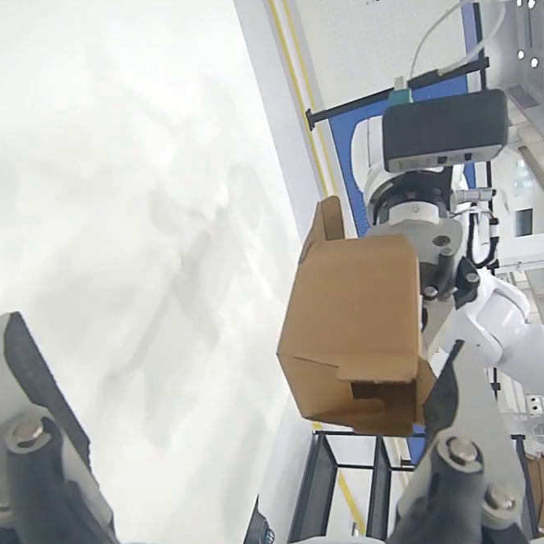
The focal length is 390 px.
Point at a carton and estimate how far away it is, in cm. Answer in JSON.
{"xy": [349, 320], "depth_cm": 22.4}
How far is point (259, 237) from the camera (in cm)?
54.0
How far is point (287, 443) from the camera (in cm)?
201.6
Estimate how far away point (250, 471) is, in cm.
47.4
